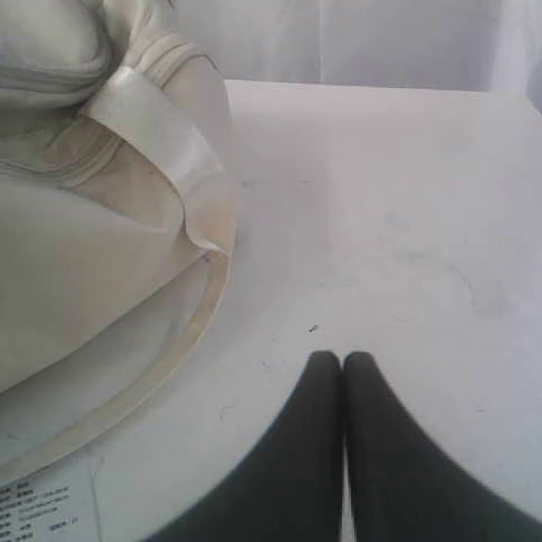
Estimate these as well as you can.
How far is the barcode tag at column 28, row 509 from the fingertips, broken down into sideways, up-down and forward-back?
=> left by 0.136 m, then down by 0.124 m, then forward by 0.096 m
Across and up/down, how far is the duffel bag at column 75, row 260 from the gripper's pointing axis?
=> left by 0.124 m, then down by 0.026 m
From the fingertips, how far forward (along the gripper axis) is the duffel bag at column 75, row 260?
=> 0.152 m
